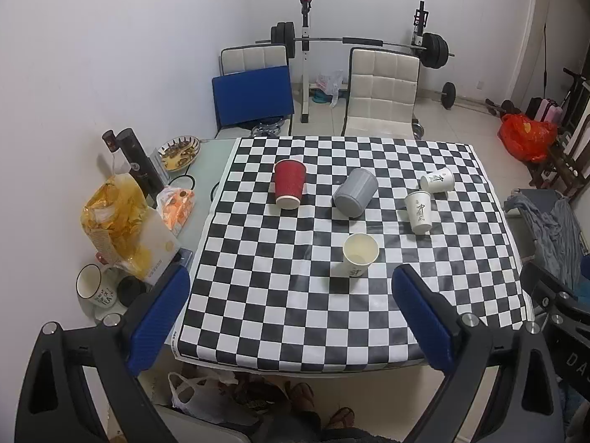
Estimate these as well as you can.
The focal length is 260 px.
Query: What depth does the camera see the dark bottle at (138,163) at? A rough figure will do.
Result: In camera coordinates, the dark bottle at (138,163) has a depth of 23 inches.
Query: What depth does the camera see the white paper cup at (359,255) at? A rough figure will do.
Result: In camera coordinates, the white paper cup at (359,255) has a depth of 19 inches.
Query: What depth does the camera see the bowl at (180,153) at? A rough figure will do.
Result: In camera coordinates, the bowl at (180,153) has a depth of 33 inches.
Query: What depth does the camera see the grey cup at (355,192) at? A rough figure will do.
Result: In camera coordinates, the grey cup at (355,192) has a depth of 24 inches.
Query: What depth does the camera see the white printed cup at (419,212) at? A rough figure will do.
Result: In camera coordinates, the white printed cup at (419,212) has a depth of 23 inches.
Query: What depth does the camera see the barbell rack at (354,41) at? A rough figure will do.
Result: In camera coordinates, the barbell rack at (354,41) has a depth of 70 inches.
